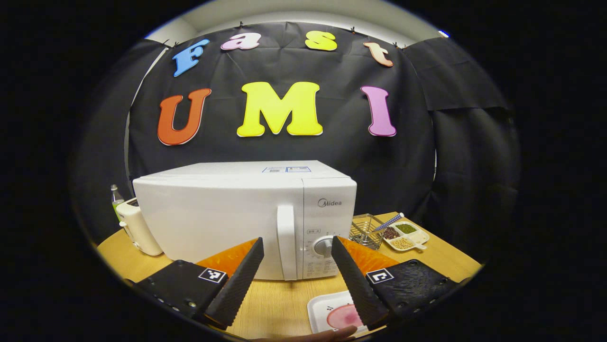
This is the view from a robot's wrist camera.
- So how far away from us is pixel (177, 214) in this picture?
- 16.8 cm
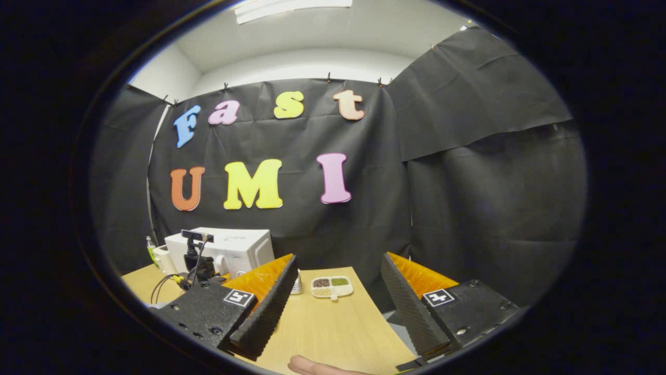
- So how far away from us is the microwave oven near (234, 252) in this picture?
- 44.4 cm
